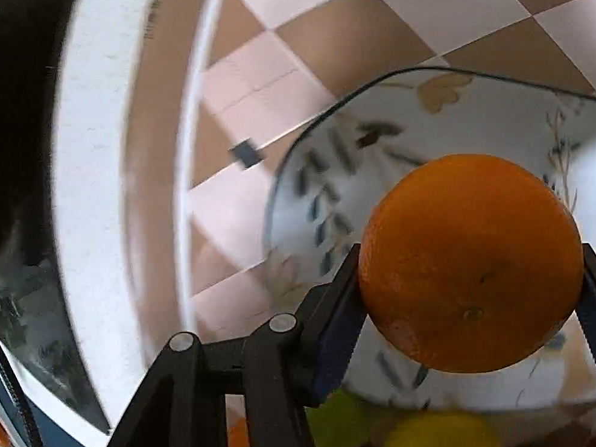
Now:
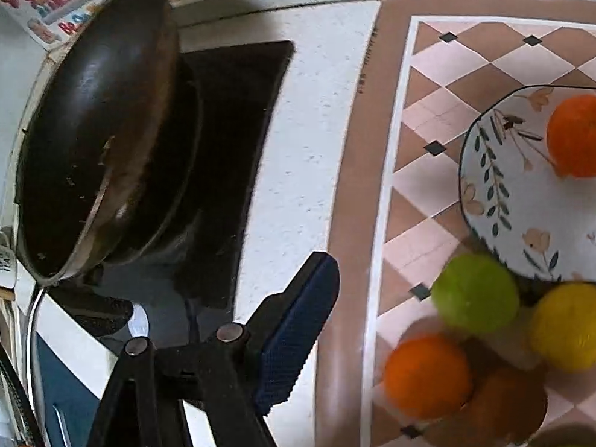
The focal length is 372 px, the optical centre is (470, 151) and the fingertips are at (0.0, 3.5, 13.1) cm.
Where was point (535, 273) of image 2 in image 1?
[391, 395]
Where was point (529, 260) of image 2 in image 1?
[386, 371]
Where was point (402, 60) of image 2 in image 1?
out of view
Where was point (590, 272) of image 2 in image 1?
[473, 391]
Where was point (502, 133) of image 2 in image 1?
[354, 154]
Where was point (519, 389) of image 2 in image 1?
out of view
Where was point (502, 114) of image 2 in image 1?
[357, 122]
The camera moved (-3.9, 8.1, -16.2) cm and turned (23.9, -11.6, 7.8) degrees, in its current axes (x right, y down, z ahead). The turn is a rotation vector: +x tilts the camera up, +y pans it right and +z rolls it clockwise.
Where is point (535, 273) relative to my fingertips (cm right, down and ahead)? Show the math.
In image 1: (391, 395)
Lens distortion: too large to triangulate
Depth ≈ 25.0 cm
Right of the camera ≈ 4.6 cm
Down from the camera ≈ 8.7 cm
Offset = (right, down, depth) − fingertips = (4.6, 8.7, 25.0) − (0.0, 3.5, 13.1) = (4.6, 5.2, 11.9) cm
Between the fingers? no
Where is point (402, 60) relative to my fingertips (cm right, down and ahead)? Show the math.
In image 1: out of view, so can't triangulate
Depth ≈ 35.2 cm
Right of the camera ≈ -6.6 cm
Down from the camera ≈ -8.9 cm
Offset = (right, down, depth) − fingertips = (-6.6, -8.9, 35.2) − (0.0, 3.5, 13.1) = (-6.6, -12.4, 22.1) cm
Between the fingers? no
